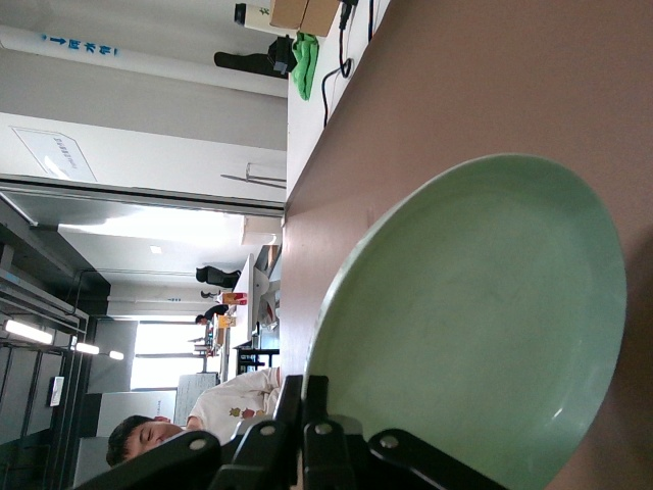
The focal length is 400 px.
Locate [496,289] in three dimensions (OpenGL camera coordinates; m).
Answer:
(0.076, -0.018, -0.180)

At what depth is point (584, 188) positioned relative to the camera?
16.3 centimetres

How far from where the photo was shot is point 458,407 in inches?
7.40

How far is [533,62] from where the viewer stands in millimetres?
282

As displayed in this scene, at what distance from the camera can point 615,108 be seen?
0.221 metres

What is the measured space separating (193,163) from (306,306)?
2.001 meters

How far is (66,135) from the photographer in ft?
7.593

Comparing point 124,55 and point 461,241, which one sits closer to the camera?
point 461,241

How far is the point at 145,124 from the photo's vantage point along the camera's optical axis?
2307 mm

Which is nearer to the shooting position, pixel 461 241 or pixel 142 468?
pixel 142 468

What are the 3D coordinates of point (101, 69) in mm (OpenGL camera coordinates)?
(-1365, 1073, -2343)

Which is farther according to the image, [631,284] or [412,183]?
[412,183]

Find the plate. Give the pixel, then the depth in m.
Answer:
(480, 316), 0.182 m

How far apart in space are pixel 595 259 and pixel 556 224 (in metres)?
0.027

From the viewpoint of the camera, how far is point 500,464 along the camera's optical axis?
0.190 m

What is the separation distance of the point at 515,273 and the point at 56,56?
114.97 inches

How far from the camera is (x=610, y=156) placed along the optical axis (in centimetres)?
22.2

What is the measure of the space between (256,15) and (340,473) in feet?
3.726
